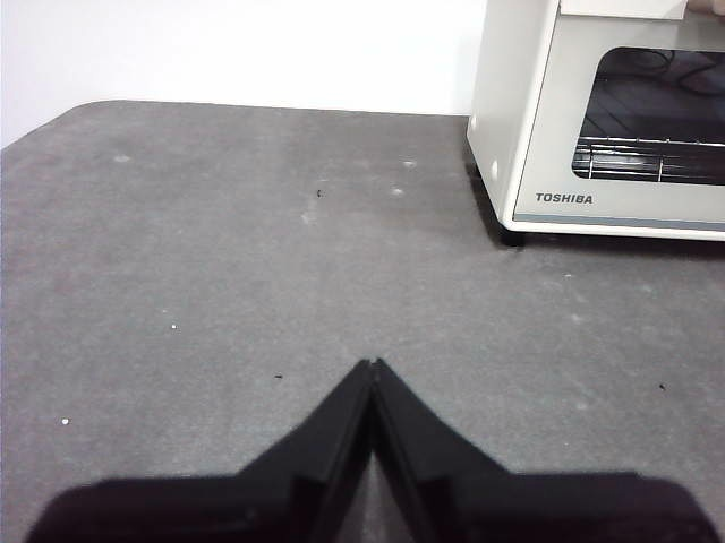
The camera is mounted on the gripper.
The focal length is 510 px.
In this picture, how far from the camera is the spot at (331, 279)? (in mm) I'd estimate 366 millimeters.
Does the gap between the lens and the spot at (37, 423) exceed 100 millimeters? Yes
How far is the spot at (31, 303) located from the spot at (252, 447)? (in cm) roughly 19.0 centimeters
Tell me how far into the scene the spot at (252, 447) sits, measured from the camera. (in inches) That's 9.7 inches.
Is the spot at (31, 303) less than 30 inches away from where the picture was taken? Yes
